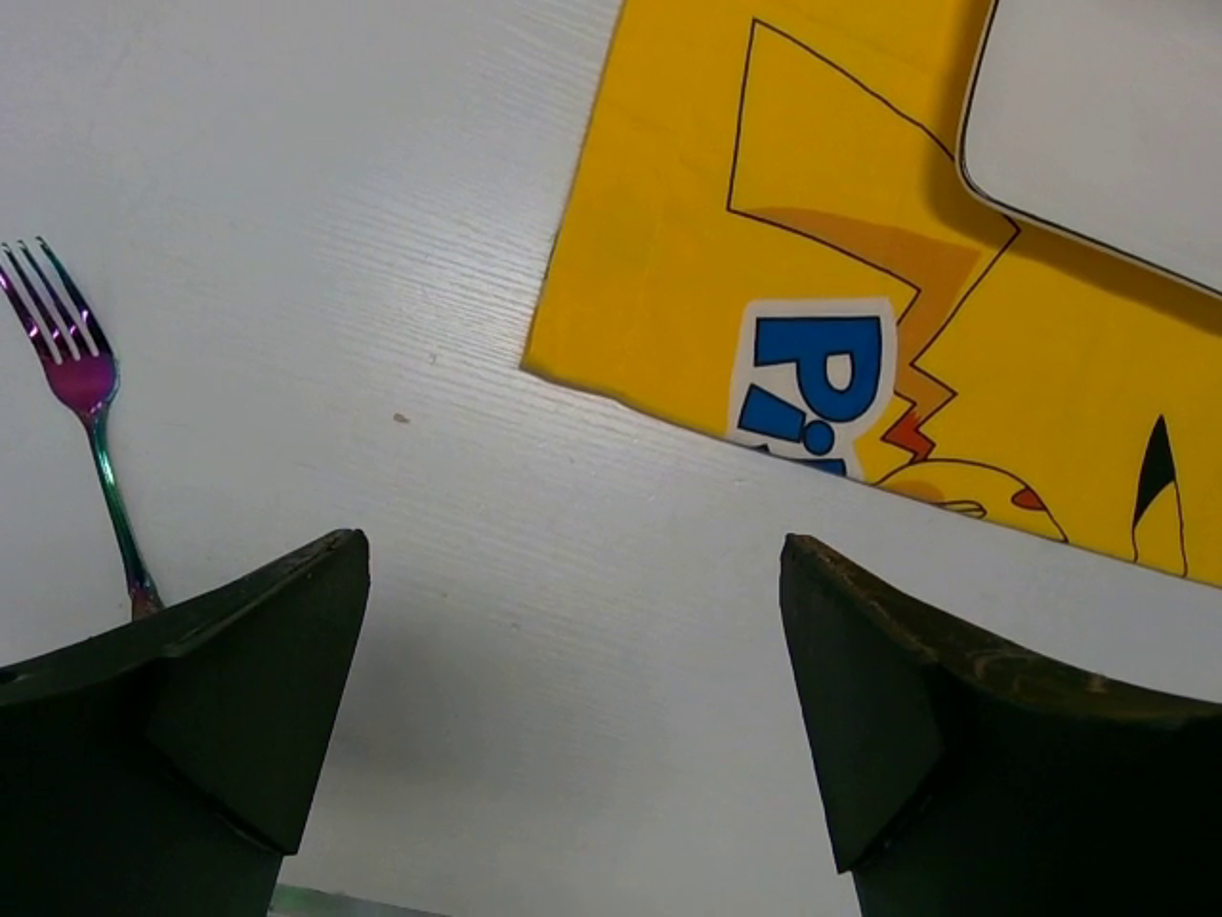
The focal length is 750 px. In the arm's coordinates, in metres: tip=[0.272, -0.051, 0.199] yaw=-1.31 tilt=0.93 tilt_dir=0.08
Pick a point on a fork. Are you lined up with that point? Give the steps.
Fork: pixel (73, 352)
Where the gripper would land if it went straight down: (490, 513)
Gap right in the image ≈ -0.169 m
Gap up in the image ≈ 0.067 m
Image right, in the arm's axes = (cos(yaw), sin(yaw)) = (cos(-1.31), sin(-1.31)) = (0.258, -0.966)
Image up, in the arm's axes = (-sin(yaw), cos(yaw)) = (0.966, 0.258)
Move = gap right × image right + gap up × image up = -0.169 × (0.258, -0.966) + 0.067 × (0.966, 0.258) = (0.021, 0.181) m
Target = tip + move = (0.272, -0.051) + (0.021, 0.181) = (0.293, 0.130) m
Length of the move = √(0.021² + 0.181²) = 0.182 m
Lined up (within 0.02 m)? 0.182 ≥ 0.02, so no
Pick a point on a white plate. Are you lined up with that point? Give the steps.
White plate: pixel (1093, 123)
Where the gripper would land if it went straight down: (490, 513)
Gap right in the image ≈ 0.296 m
Gap up in the image ≈ 0.192 m
Image right, in the arm's axes = (cos(yaw), sin(yaw)) = (cos(-1.31), sin(-1.31)) = (0.258, -0.966)
Image up, in the arm's axes = (-sin(yaw), cos(yaw)) = (0.966, 0.258)
Move = gap right × image right + gap up × image up = 0.296 × (0.258, -0.966) + 0.192 × (0.966, 0.258) = (0.262, -0.236) m
Target = tip + move = (0.272, -0.051) + (0.262, -0.236) = (0.534, -0.287) m
Length of the move = √(0.262² + (-0.236)²) = 0.353 m
Lined up (within 0.02 m)? 0.353 ≥ 0.02, so no
